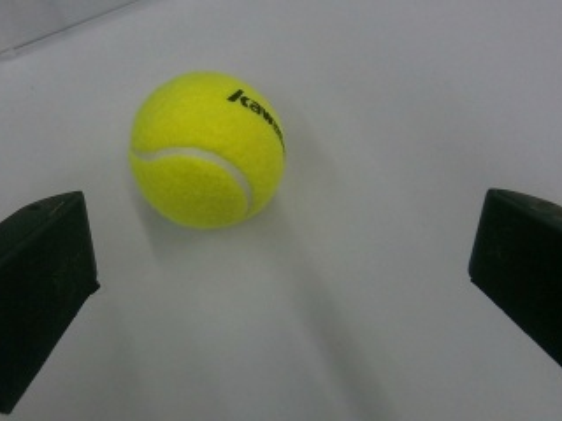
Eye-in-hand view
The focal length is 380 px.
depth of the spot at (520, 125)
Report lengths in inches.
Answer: 8.5 in
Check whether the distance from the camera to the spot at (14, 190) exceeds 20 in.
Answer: no
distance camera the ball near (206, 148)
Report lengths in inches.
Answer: 5.3 in
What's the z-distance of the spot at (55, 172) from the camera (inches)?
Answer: 7.6 in
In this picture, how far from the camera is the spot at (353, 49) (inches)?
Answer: 9.1 in
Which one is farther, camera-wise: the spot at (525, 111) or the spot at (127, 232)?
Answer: the spot at (525, 111)
